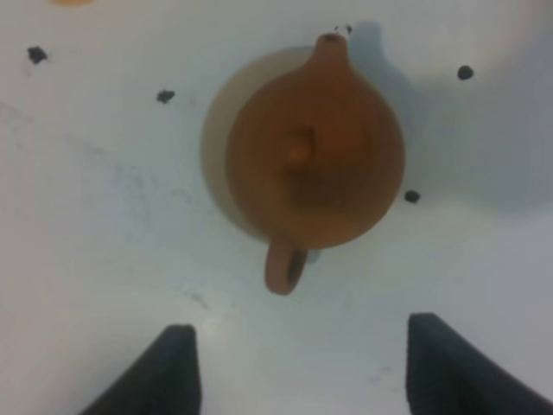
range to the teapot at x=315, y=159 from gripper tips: 12.0 cm
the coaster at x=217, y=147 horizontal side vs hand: Left
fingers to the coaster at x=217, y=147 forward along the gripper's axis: 19.6 cm
